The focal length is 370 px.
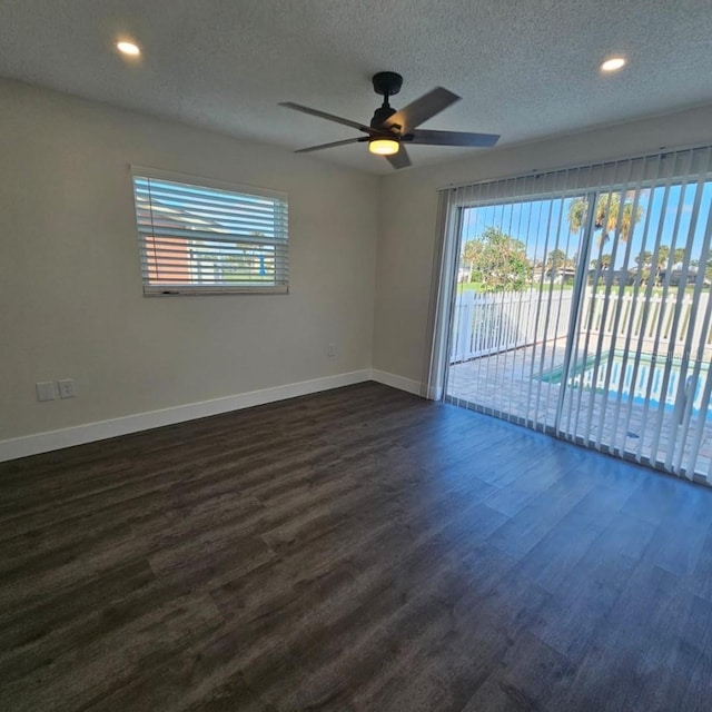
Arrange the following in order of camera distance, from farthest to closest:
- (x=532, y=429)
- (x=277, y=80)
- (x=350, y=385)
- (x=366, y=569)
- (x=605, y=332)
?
(x=350, y=385), (x=532, y=429), (x=605, y=332), (x=277, y=80), (x=366, y=569)

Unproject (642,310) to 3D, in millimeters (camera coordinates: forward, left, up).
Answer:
(2705, -2075, 326)

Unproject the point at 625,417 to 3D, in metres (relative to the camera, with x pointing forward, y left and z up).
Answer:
(2.90, -2.10, -0.48)

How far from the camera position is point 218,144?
324cm

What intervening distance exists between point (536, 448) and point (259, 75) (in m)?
3.31

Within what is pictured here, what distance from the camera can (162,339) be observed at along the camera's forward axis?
324cm

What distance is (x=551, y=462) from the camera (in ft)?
9.45

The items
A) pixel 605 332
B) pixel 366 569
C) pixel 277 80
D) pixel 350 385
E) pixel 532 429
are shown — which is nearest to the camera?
pixel 366 569

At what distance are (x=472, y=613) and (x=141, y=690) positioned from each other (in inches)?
49.7

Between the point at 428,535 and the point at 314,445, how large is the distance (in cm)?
128

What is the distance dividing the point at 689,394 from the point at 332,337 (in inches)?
127

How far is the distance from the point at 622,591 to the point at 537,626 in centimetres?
52

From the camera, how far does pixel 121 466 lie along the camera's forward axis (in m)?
2.67

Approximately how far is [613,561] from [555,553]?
278 millimetres

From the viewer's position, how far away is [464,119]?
2.76 m

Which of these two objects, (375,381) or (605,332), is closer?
(605,332)

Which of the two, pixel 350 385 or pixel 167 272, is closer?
pixel 167 272

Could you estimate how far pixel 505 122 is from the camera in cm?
280

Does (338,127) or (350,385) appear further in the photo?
(350,385)

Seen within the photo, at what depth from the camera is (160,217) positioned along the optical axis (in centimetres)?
305

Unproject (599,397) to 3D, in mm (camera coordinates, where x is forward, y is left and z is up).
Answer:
(3057, -1989, -341)

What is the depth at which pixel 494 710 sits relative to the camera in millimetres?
1236

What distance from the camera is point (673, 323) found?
2584 mm
